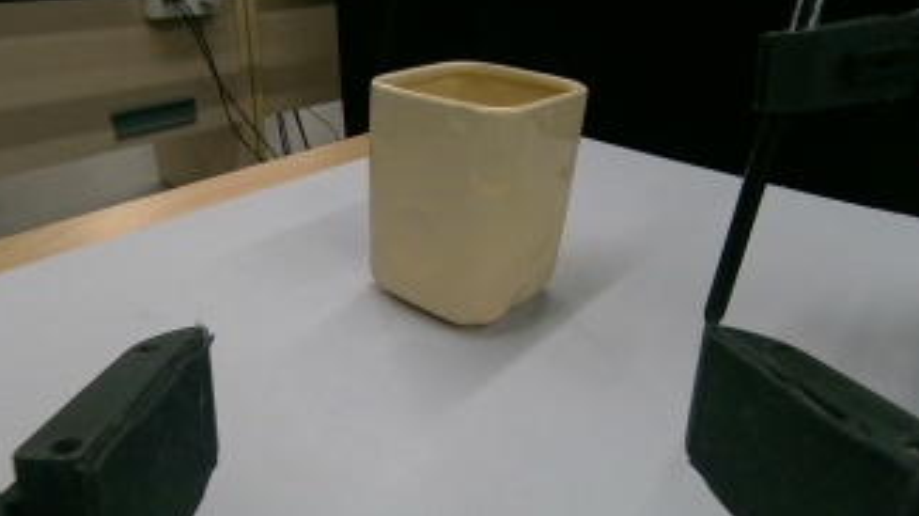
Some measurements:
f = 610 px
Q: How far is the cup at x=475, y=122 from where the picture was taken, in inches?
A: ~9.7 in
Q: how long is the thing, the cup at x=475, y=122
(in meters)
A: ~0.136 m
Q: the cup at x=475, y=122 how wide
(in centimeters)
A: ~9.5 cm
